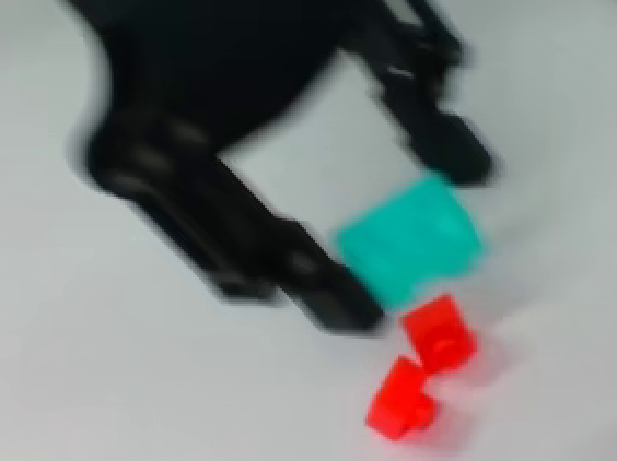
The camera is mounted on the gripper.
Which of these is longer in real life, the teal block at 416,241 or the red block at 445,344?
Answer:
the teal block
Looking at the picture, is the red block at 445,344 down or up from the teal block at 416,241? Just say which.
Answer:
down
With the gripper camera fixed, should the red block at 445,344 be shifted right or left to centre it horizontally?
Answer:
left
